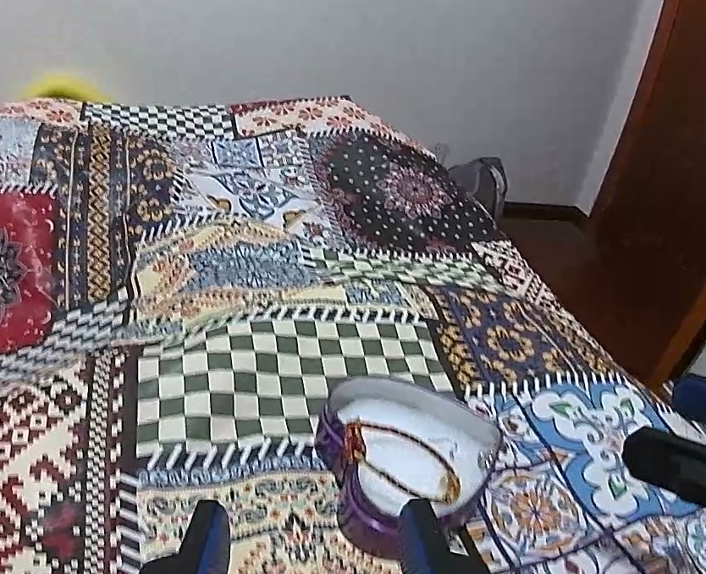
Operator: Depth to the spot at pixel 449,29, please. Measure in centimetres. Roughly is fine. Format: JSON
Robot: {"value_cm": 152}
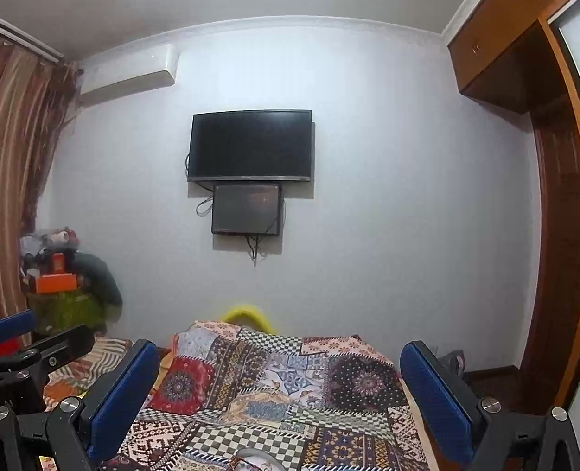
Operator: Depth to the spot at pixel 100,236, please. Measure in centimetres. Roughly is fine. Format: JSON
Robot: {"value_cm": 172}
